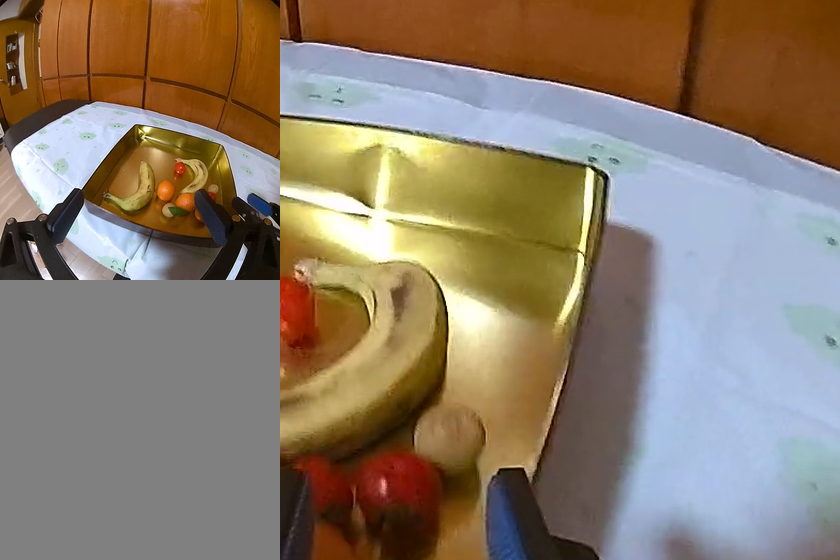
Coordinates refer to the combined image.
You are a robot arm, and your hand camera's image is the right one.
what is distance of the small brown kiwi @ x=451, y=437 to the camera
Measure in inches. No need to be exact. About 9 in.
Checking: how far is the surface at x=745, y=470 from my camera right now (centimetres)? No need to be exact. About 26 cm.
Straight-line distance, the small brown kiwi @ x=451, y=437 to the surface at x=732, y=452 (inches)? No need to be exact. About 5 in.
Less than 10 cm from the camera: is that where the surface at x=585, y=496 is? No.
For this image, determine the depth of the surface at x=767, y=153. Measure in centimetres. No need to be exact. About 47 cm.
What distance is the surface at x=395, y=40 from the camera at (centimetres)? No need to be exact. About 56 cm.
